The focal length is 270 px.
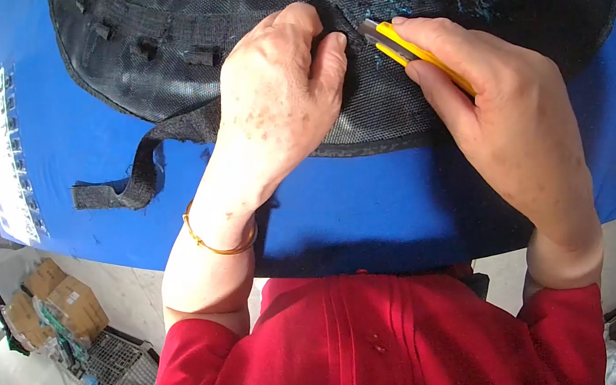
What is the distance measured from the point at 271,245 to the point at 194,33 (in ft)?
0.75

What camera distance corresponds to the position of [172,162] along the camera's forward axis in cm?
26.9

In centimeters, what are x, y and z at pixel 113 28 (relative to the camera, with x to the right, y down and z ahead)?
(-22.5, -18.4, 21.0)

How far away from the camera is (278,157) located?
0.511 ft

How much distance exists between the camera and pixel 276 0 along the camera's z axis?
18.6cm

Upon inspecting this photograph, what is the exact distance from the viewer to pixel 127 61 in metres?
0.22

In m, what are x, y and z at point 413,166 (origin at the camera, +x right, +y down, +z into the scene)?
(0.093, -0.022, 0.226)

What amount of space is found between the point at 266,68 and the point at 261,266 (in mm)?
226

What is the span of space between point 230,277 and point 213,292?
25 millimetres

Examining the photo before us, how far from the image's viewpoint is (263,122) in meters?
0.15

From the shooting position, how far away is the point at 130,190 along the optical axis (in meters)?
0.24

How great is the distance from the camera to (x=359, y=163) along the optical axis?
0.766 feet

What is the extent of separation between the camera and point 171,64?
8.60 inches

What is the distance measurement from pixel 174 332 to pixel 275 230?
0.523ft

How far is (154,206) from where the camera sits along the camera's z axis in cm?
30.1

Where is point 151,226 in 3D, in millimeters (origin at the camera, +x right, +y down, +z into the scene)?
(-209, 48, 320)

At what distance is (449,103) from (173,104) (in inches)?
9.35
